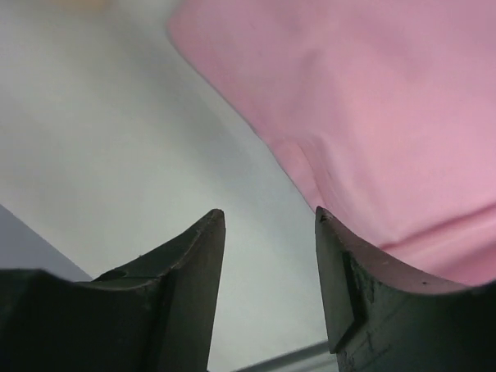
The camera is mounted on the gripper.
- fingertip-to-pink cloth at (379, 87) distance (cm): 12
